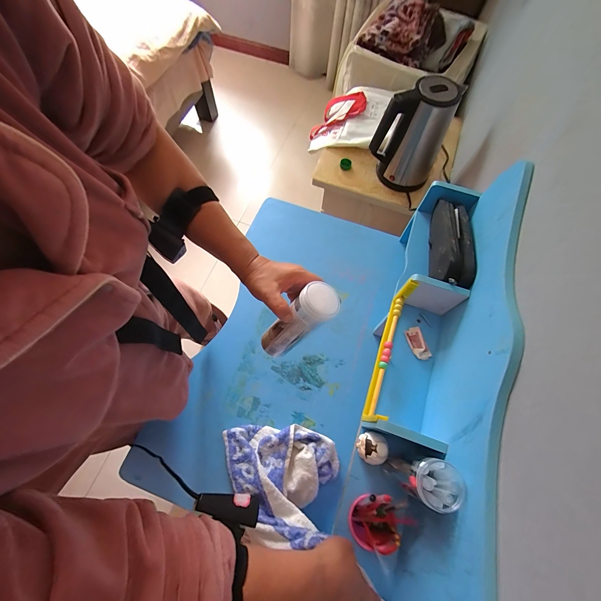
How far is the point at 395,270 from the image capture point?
0.781 m

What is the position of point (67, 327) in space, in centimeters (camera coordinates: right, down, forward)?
(-16.4, 1.9, 20.4)

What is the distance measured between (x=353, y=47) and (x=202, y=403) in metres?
1.508

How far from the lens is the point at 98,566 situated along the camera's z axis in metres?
0.206

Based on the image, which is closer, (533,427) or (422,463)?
(422,463)

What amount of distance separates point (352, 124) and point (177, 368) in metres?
1.035

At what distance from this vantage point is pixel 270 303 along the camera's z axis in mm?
377

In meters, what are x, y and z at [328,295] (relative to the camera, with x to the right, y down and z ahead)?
(0.037, -0.006, 0.385)

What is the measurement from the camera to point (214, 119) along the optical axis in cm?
226.7

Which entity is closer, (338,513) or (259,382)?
(338,513)

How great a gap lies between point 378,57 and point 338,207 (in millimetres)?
712

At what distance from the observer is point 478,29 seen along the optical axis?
1.356 meters

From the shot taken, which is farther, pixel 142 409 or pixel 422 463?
pixel 142 409

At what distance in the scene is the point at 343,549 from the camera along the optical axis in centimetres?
36.0

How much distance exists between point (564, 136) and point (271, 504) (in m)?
0.719

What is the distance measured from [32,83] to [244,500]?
16.15 inches

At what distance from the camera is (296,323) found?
0.396 meters

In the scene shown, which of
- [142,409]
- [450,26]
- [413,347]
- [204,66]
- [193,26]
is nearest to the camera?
[142,409]

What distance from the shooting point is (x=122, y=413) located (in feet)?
1.281

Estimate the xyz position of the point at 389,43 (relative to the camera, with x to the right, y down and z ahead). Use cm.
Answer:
(37.1, -107.4, 121.1)

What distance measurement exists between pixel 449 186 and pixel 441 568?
0.624 m

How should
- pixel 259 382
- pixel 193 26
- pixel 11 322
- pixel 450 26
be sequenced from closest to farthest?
1. pixel 11 322
2. pixel 259 382
3. pixel 450 26
4. pixel 193 26

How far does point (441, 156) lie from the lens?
3.387 feet
